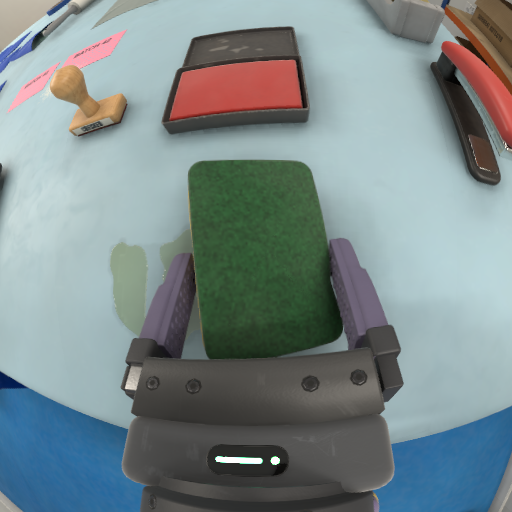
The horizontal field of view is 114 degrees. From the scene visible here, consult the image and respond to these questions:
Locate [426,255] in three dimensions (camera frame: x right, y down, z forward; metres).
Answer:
(0.110, 0.000, 0.141)

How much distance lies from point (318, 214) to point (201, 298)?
69mm

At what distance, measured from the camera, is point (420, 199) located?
0.15 m

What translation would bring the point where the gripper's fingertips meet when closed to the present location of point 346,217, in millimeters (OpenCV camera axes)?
(54, -25, 21)

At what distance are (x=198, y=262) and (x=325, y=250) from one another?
0.06m

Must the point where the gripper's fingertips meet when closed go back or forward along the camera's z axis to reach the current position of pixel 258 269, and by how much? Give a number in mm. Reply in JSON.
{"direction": "back", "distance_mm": 21}

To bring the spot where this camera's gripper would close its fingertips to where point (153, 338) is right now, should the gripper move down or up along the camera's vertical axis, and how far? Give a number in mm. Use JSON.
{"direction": "down", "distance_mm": 30}

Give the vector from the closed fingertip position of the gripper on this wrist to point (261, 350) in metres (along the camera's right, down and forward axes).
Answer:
(0.000, 0.038, -0.029)

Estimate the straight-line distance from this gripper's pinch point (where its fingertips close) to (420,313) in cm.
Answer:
10.6

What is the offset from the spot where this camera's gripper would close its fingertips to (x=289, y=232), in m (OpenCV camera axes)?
(0.013, -0.012, -0.013)

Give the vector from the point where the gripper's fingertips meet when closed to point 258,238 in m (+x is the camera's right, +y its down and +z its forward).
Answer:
(-0.001, -0.009, -0.018)

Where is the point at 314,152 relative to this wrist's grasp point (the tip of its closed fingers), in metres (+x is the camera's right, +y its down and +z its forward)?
(0.038, -0.072, 0.033)

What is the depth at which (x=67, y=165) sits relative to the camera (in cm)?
19.3

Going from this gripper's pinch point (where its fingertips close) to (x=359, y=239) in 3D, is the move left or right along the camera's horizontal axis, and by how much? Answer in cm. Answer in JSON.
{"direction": "right", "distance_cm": 6.1}

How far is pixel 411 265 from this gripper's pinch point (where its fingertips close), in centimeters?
9.6

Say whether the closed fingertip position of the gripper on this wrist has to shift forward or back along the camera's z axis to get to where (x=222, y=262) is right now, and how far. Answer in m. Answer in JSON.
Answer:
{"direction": "back", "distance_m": 0.024}

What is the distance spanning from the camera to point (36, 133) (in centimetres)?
22.0

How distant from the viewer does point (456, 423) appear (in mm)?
113

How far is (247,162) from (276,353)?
91 mm

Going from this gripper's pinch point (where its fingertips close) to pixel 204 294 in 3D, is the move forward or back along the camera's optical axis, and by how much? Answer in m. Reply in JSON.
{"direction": "back", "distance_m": 0.029}
